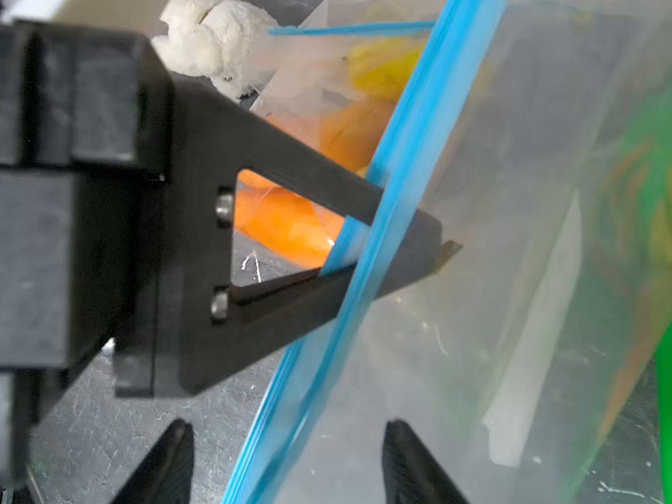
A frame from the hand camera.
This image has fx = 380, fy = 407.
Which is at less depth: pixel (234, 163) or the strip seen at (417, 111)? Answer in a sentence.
Between pixel (234, 163) and the strip seen at (417, 111), the one that comes first in depth is pixel (234, 163).
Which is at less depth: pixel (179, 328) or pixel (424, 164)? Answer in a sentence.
Between pixel (179, 328) and pixel (424, 164), the one that comes first in depth is pixel (179, 328).
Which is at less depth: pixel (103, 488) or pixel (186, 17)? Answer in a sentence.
Between pixel (103, 488) and pixel (186, 17), the one that comes first in depth is pixel (103, 488).
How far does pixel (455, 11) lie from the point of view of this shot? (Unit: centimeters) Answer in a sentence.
The depth at pixel (455, 11) is 10.7cm.
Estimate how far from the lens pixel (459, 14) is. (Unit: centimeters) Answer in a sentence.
Pixel (459, 14) sits 10.6cm from the camera.
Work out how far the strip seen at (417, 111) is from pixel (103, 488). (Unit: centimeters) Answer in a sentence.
The real-world distance between the strip seen at (417, 111) and pixel (103, 488) is approximately 46.2cm.
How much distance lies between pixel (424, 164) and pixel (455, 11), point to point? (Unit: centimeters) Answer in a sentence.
A string stretched from pixel (424, 164) to pixel (455, 11) would measure 4.1cm.
